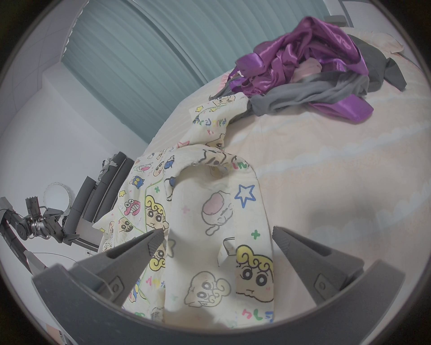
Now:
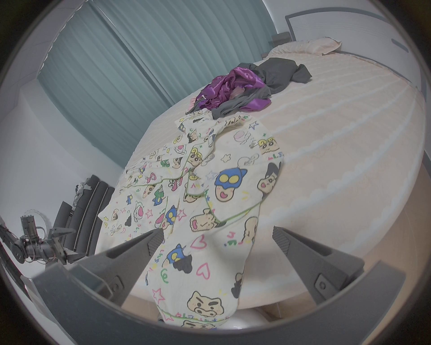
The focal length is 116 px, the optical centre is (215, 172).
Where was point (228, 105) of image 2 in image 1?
[288, 94]
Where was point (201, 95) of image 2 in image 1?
[237, 70]
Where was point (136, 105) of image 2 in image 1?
[166, 83]
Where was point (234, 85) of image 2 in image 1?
[305, 53]
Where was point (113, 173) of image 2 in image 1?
[140, 151]
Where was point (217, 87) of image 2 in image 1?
[268, 52]
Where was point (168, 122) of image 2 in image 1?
[193, 106]
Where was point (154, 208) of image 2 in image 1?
hidden
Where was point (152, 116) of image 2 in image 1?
[183, 96]
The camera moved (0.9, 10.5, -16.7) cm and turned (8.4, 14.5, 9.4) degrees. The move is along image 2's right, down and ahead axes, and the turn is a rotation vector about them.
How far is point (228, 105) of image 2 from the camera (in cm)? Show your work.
In image 1: (288, 94)
Lens distortion: too large to triangulate
Estimated depth ≈ 32.8 cm
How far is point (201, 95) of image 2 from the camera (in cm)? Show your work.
In image 1: (237, 70)
Lens distortion: too large to triangulate
Estimated depth ≈ 47.9 cm
